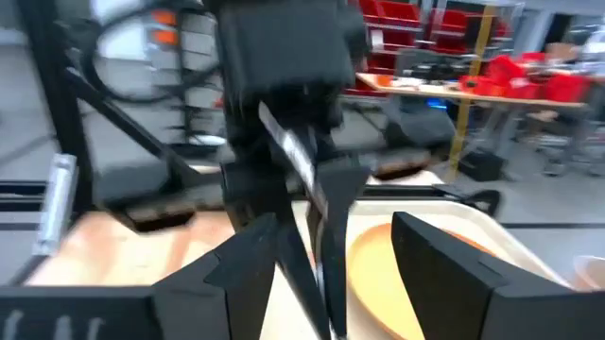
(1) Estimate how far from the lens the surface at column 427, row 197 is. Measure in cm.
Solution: 63.1
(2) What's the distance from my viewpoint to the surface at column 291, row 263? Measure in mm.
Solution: 133
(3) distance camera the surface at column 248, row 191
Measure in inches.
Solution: 5.4
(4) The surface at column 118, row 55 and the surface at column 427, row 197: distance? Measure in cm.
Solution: 465.6
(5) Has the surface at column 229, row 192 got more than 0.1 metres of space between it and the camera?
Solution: Yes.
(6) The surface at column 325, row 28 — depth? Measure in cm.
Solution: 11.7
